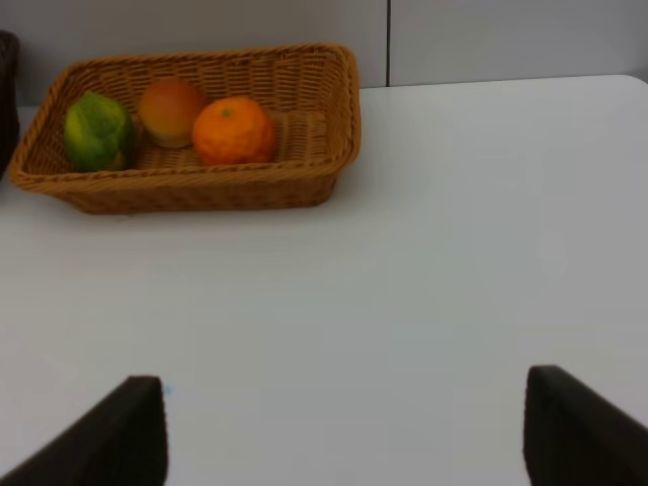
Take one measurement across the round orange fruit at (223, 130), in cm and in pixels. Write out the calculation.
True span ≈ 7.3 cm
Opposite edges: (193, 132), (274, 128)
Apparent span = √((274 − 193)² + (132 − 128)²) = 81 px
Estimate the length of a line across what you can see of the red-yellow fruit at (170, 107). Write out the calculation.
True span ≈ 6.7 cm
Opposite edges: (156, 143), (182, 80)
Apparent span = √((182 − 156)² + (143 − 80)²) = 68 px
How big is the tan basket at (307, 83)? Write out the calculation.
True span ≈ 29.7 cm
Opposite edges: (21, 142), (359, 122)
Apparent span = √((359 − 21)² + (142 − 122)²) = 339 px
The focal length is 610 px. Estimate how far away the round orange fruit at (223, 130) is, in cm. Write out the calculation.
Depth = focal length × true span / apparent span = 610 × 7.3 / 81 = 55.0 cm
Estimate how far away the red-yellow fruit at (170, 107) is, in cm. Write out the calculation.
Depth = focal length × true span / apparent span = 610 × 6.7 / 68 = 60.1 cm
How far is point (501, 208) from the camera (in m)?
0.53
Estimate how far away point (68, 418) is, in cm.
9.9
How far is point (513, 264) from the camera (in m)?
0.49
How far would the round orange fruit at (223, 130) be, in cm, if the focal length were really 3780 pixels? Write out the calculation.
Depth = focal length × true span / apparent span = 3780 × 7.3 / 81 = 340.7 cm
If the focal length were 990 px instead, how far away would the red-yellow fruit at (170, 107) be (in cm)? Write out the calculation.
Depth = focal length × true span / apparent span = 990 × 6.7 / 68 = 97.5 cm
